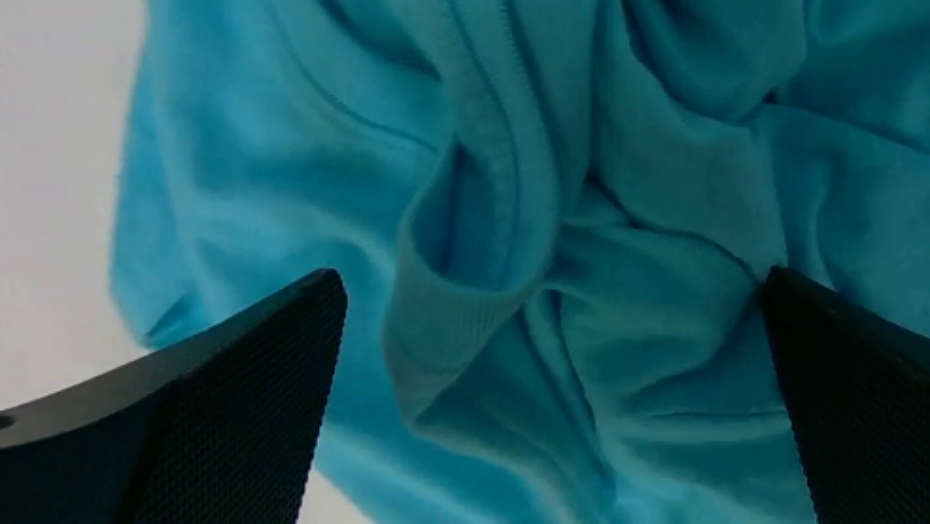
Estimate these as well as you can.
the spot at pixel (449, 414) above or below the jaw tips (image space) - below
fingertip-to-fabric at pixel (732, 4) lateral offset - 3.0 cm right
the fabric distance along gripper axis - 1.9 cm
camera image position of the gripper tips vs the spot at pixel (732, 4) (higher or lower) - lower
